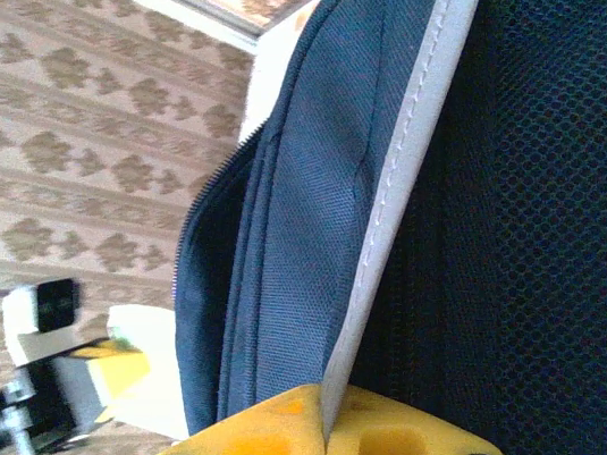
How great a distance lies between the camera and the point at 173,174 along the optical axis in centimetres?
83.2

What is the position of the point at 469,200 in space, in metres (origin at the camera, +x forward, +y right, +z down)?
(0.115, 0.044, -0.007)

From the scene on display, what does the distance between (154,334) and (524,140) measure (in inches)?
11.59

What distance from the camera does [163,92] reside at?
81.9 cm

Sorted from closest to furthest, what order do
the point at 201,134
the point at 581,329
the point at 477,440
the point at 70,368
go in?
the point at 477,440
the point at 581,329
the point at 70,368
the point at 201,134

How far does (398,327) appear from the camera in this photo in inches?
4.27

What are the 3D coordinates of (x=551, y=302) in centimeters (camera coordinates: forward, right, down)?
(10.6, 6.1, 1.8)

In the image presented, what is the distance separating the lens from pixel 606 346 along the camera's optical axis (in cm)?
10.0

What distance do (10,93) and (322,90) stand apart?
748mm

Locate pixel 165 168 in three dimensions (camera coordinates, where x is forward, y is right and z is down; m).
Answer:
(0.824, -0.254, -0.108)

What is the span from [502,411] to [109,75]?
82.2 cm

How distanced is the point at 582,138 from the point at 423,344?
0.213 ft

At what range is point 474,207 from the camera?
0.11 m

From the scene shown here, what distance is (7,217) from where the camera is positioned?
69.5 centimetres

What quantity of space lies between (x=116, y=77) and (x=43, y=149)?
0.17m

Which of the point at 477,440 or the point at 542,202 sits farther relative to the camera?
the point at 542,202

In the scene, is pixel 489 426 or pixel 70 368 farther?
pixel 70 368

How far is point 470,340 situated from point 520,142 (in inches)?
2.11

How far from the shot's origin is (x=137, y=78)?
79.4 centimetres

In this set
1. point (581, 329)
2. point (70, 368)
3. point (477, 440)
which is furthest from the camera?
point (70, 368)

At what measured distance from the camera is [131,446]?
0.80 meters

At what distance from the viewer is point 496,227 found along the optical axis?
0.11m
